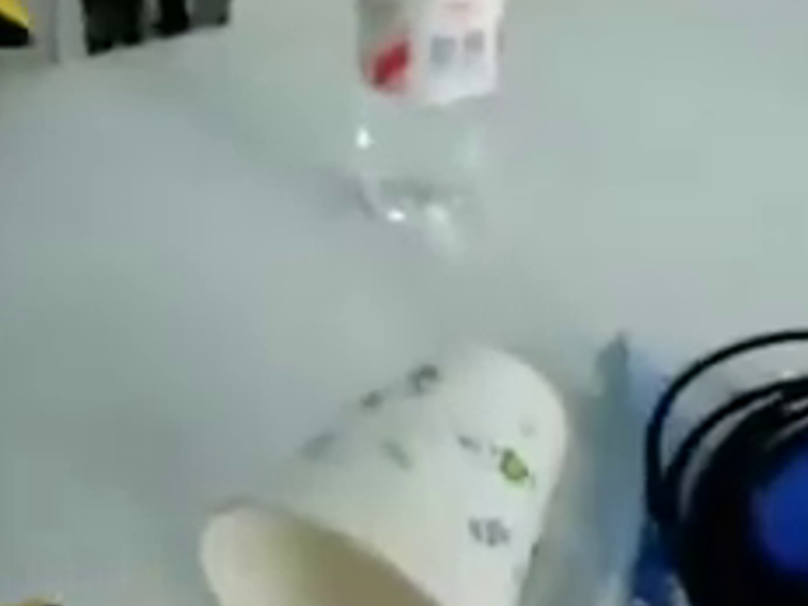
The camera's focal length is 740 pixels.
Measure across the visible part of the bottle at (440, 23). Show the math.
True size: about 5.4 cm
Opposite edges: (362, 15), (498, 30)
Size in the image = sqrt((498 - 362)^2 + (30 - 15)^2) = 137 px
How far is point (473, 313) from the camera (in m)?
0.284
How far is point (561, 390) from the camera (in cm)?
25.4
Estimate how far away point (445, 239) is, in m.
0.322
